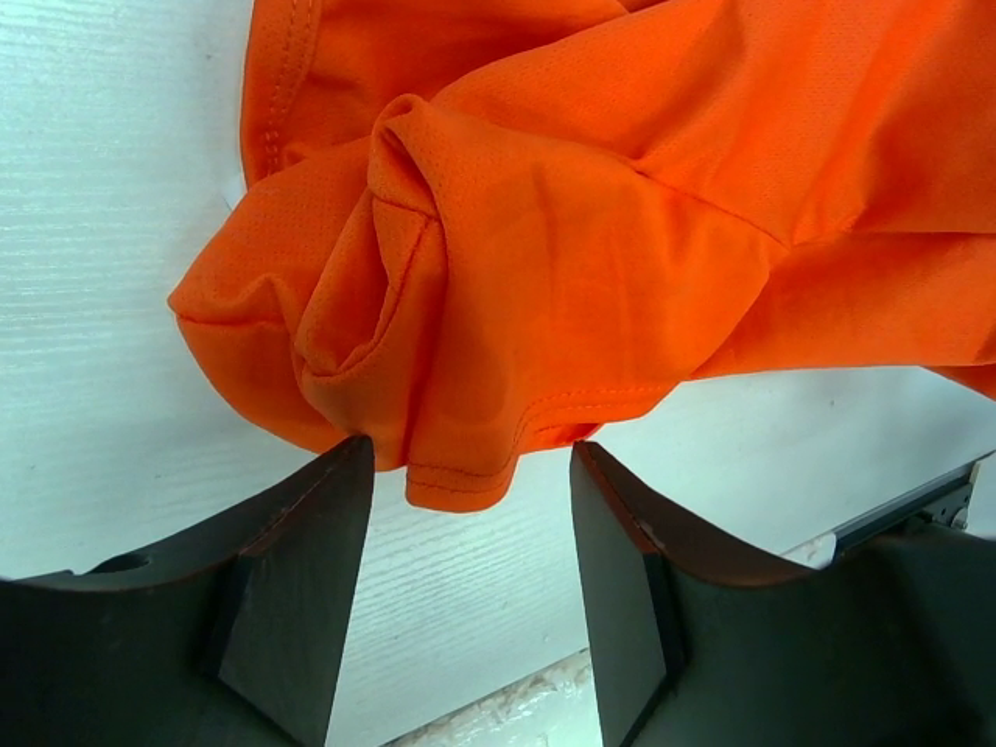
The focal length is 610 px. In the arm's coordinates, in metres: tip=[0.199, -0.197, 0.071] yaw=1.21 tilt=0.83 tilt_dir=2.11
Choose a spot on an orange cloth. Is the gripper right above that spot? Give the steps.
Orange cloth: pixel (523, 217)
Where the gripper would land: (469, 452)
Offset right in the picture ≈ 0.013 m
Offset up in the picture ≈ 0.056 m
Picture right, in the arm's axes = (cos(yaw), sin(yaw)) = (cos(1.21), sin(1.21)) = (0.353, 0.936)
Picture up, in the arm's axes = (-sin(yaw), cos(yaw)) = (-0.936, 0.353)
Move = offset right * picture right + offset up * picture up = 0.013 * (0.353, 0.936) + 0.056 * (-0.936, 0.353) = (-0.048, 0.032) m
Goal = tip + move = (0.199, -0.197) + (-0.048, 0.032) = (0.151, -0.165) m
Length of the move = sqrt((-0.048)^2 + 0.032^2) = 0.058 m
Lined up (within 0.02 m)? 0.058 >= 0.02, so no
